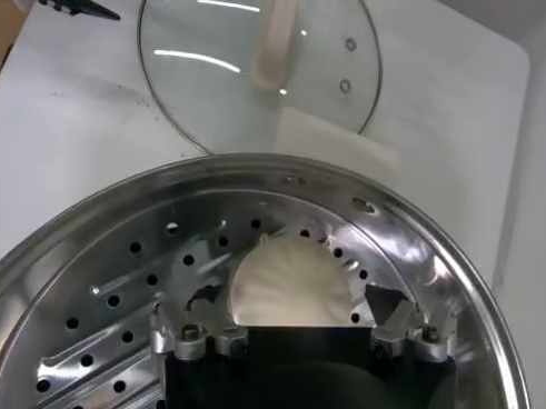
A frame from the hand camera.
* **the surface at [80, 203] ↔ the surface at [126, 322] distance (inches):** 3.3
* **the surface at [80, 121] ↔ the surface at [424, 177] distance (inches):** 15.6
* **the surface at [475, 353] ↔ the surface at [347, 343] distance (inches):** 5.2
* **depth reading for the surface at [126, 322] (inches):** 8.7
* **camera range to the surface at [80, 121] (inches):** 14.8
